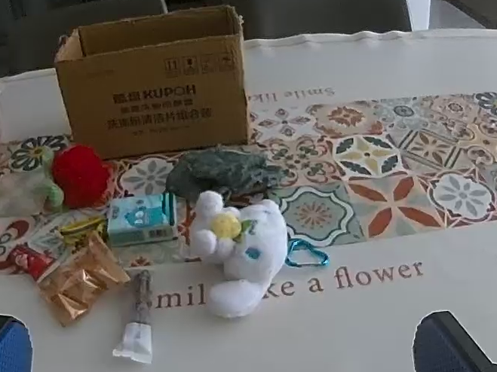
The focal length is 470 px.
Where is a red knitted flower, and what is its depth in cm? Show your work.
Pixel: (81, 174)
Edges: (81, 144), (81, 208)
Size in pixels = 208 - 144 = 64 px
Real size ≈ 7.6 cm
Distance = focal length · real size / size in pixels = 470 · 7.6 / 64 = 55.8 cm
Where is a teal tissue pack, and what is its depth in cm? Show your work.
Pixel: (143, 221)
Edges: (106, 224), (176, 215)
Size in pixels = √((176 - 106)² + (224 - 215)²) = 71 px
Real size ≈ 7.5 cm
Distance = focal length · real size / size in pixels = 470 · 7.5 / 71 = 49.6 cm
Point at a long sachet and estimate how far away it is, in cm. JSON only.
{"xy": [137, 324], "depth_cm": 39.0}
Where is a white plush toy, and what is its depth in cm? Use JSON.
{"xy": [245, 249], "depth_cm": 40.6}
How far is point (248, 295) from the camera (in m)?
0.398
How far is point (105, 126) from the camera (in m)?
0.591
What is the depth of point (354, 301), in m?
0.404
